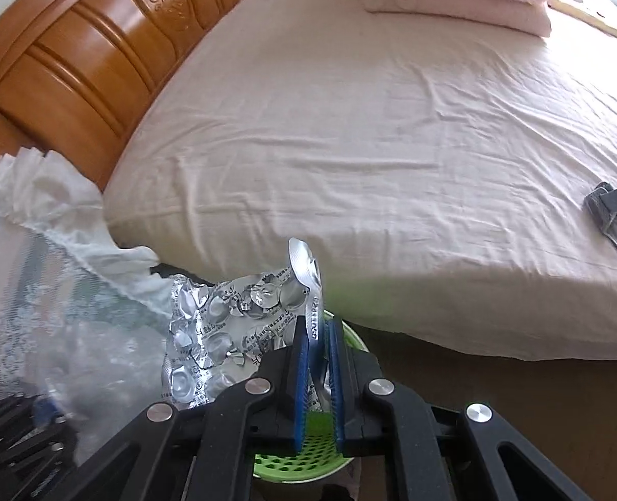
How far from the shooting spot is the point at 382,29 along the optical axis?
28.91 inches

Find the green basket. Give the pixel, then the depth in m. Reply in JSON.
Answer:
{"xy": [297, 468], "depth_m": 0.381}

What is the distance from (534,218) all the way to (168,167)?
0.745m

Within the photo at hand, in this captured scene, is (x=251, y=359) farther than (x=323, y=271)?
No

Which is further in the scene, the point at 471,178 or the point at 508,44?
the point at 508,44

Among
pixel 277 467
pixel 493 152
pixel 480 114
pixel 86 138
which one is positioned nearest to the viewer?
pixel 277 467

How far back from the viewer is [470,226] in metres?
0.451

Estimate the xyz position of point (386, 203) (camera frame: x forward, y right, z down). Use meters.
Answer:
(0.503, 0.127, -0.078)

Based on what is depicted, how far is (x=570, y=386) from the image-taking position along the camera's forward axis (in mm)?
667

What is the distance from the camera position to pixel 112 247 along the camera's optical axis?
0.324m

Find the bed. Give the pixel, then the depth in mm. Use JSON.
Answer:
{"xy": [395, 141], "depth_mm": 556}

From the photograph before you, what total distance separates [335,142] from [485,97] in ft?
1.212

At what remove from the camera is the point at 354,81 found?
0.651m

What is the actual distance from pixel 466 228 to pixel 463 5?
0.774 metres

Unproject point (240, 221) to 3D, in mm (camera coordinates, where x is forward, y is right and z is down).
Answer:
(552, -121, -52)

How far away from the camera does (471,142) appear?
52.2cm

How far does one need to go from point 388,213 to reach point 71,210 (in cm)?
44.7

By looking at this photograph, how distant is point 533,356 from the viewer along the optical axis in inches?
20.53

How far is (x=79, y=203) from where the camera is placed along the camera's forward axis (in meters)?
0.281
